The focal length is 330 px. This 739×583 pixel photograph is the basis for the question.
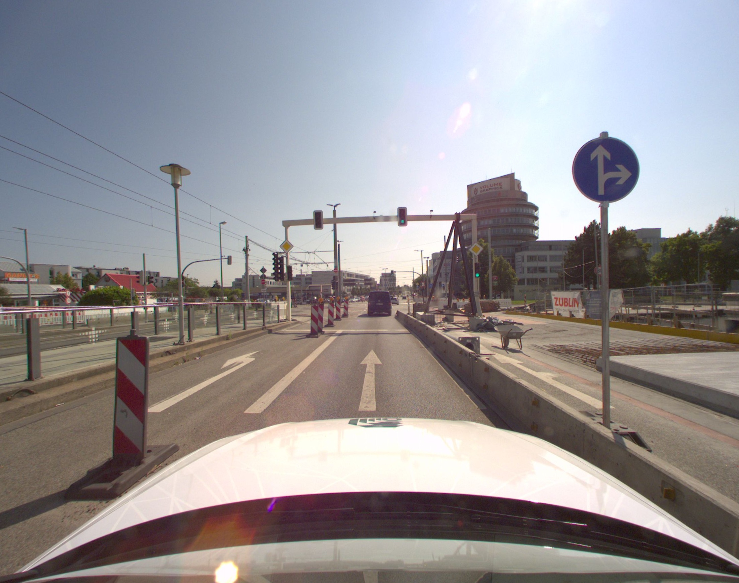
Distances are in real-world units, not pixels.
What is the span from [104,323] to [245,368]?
22.8 metres

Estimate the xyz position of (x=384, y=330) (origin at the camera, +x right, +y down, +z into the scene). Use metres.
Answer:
(0.64, 1.71, 14.35)

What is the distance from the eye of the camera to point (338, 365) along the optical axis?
712 cm

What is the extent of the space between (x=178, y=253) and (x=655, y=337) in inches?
559

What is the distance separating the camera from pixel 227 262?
38274mm

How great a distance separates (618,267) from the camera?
56601 mm

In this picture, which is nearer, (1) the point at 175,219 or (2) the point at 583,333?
(1) the point at 175,219

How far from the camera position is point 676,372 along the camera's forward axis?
5375 millimetres

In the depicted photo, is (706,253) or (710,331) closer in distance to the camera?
(710,331)

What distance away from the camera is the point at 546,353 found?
28.8 ft

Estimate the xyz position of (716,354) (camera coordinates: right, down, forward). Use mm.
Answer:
(6896, 1245, 6443)

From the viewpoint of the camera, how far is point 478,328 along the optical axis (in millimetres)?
14570

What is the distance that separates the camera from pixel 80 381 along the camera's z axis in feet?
17.2

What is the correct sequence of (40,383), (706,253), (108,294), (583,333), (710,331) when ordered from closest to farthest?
(40,383), (710,331), (583,333), (108,294), (706,253)

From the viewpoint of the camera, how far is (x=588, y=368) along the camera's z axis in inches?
273

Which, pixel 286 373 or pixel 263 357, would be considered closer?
pixel 286 373

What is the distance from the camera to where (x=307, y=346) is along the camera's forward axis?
992cm

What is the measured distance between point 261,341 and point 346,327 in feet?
17.7

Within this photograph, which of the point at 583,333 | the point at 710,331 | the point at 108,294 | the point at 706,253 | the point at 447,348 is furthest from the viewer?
the point at 706,253

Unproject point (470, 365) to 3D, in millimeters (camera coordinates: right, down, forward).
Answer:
(1784, 1308, 5750)

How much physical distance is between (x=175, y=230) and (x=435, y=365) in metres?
7.15

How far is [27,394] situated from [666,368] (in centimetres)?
994

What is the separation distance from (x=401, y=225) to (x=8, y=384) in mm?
15877
